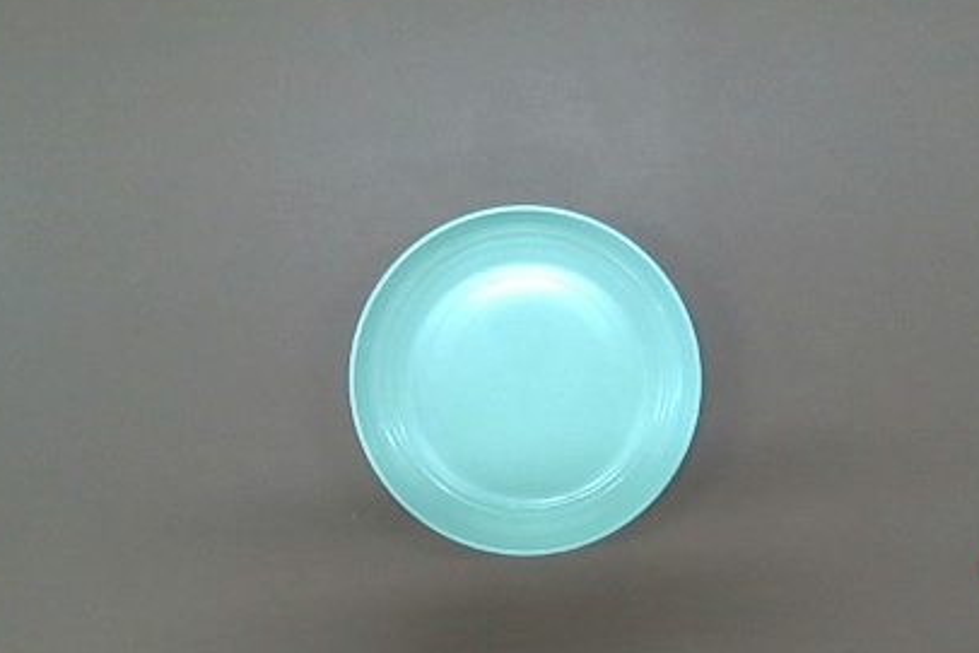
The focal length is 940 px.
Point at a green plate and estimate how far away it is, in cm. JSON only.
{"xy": [526, 381], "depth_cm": 54.4}
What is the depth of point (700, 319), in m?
0.545
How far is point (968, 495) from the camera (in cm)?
56.3
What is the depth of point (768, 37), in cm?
52.0
